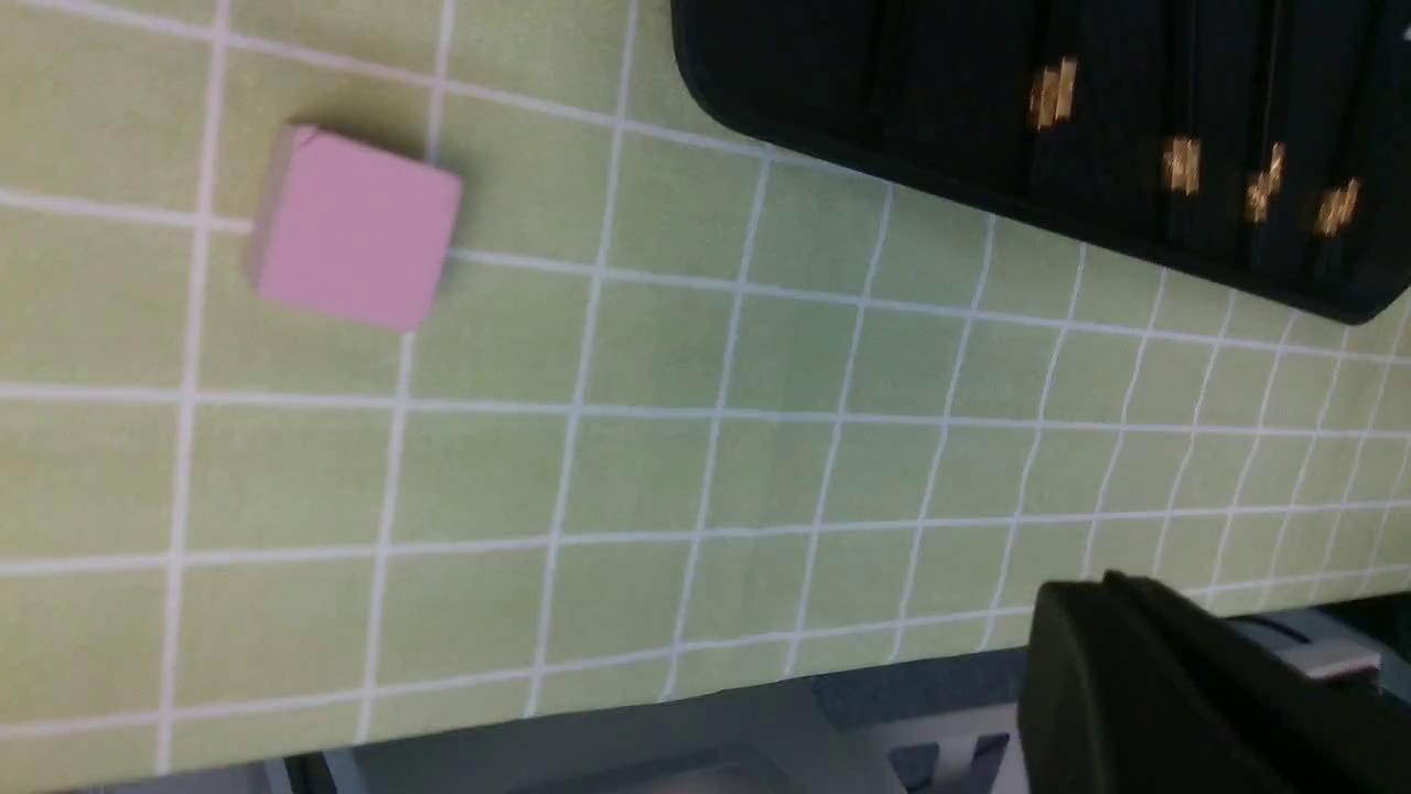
- farthest of the green tablecloth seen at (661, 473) and the pink cube: the green tablecloth
- the pink cube_width: 0.041 m
